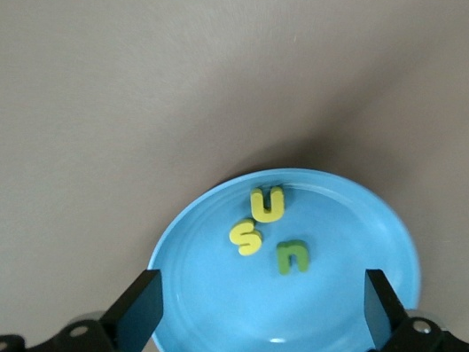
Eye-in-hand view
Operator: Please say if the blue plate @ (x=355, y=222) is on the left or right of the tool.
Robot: right
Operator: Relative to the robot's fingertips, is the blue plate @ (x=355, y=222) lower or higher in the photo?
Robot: higher
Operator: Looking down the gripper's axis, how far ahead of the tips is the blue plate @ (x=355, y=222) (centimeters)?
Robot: roughly 9.0 cm
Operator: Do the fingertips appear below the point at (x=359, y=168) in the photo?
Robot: yes
